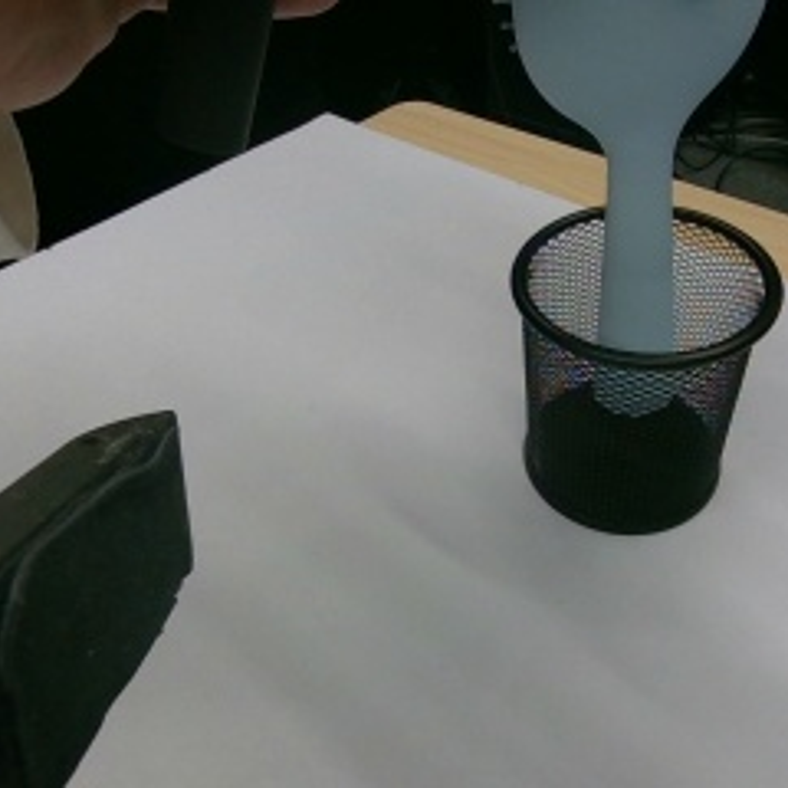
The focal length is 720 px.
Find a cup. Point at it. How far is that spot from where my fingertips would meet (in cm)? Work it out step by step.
Where the fingertips would meet: pixel (511, 434), depth: about 11.2 cm
Cup: pixel (648, 408), depth: about 23.3 cm
Forward = object depth - fingertip depth = 23.3 - 11.2 = 12.1 cm
Right of the fingertips: about 5.4 cm
Down from the fingertips: about -0.1 cm
Total distance = sqrt(forward^2 + right^2 + down^2) = sqrt(12.1^2 + 5.4^2 + (-0.1)^2) = 13.3 cm
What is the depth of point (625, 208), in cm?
22.1
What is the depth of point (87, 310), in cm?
41.5
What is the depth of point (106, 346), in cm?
39.0
